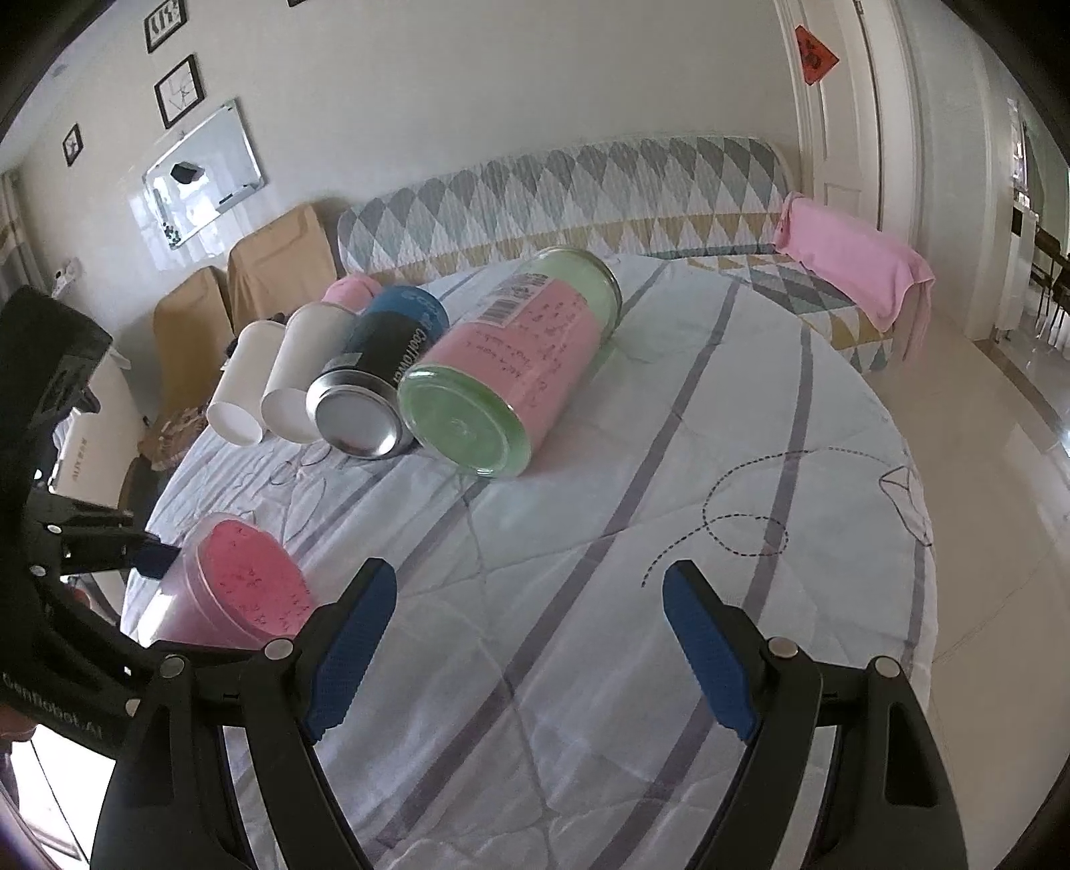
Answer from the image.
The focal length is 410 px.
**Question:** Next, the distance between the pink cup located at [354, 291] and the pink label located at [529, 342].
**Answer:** 112.1 centimeters

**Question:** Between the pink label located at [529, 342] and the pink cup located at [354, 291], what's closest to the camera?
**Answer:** the pink label

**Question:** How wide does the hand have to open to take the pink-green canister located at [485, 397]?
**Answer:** 5.9 centimeters

